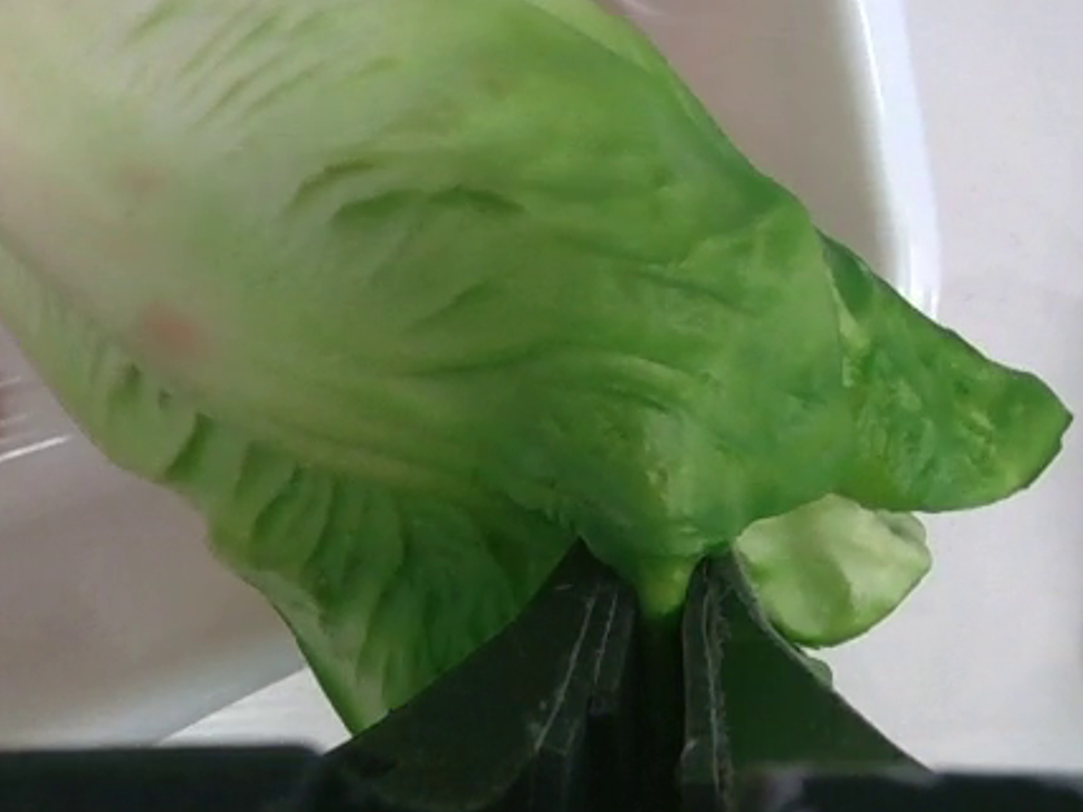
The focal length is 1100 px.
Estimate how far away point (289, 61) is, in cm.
11.7
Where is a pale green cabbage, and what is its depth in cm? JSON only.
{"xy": [408, 282], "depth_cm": 12.2}
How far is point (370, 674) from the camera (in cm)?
14.1
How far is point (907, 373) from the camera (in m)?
0.14
